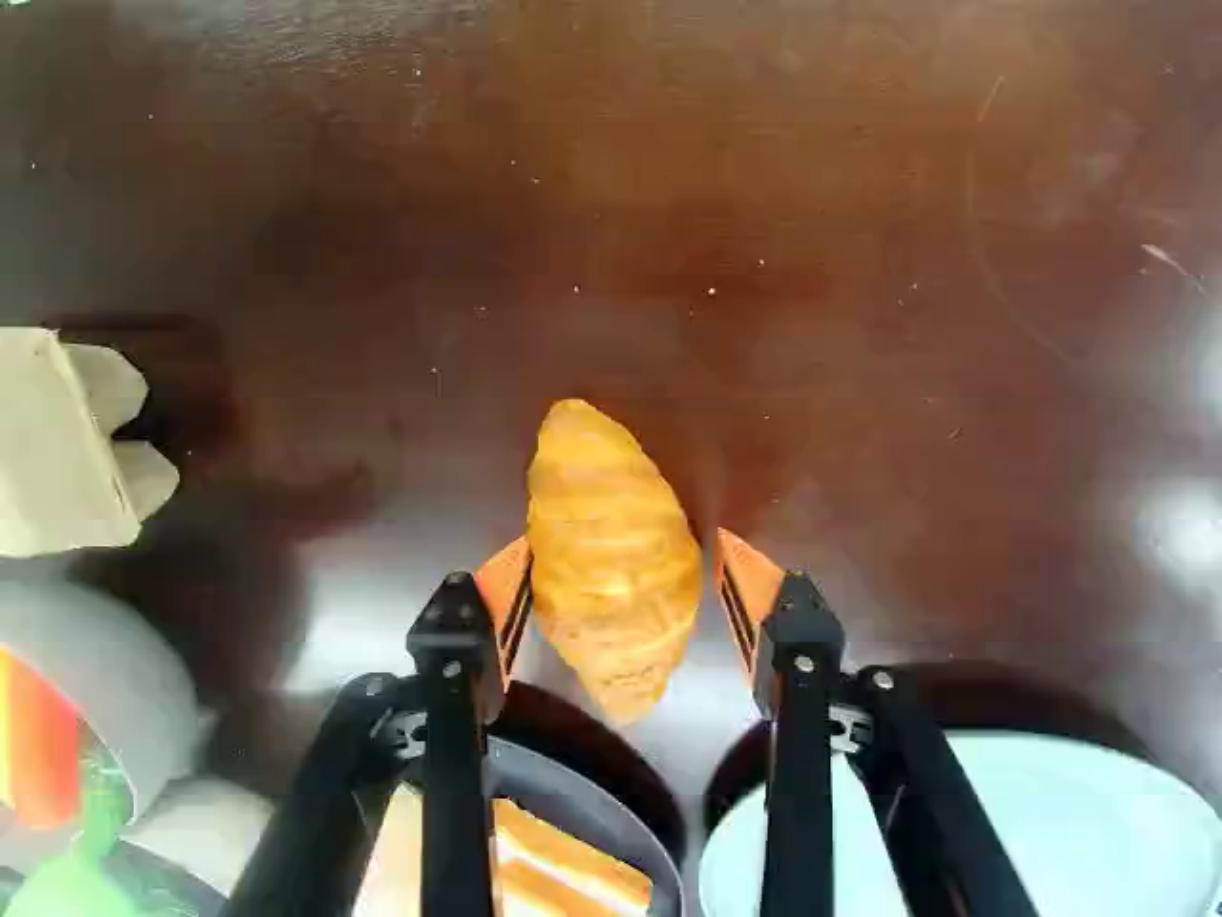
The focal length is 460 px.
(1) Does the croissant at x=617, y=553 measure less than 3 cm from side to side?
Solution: No
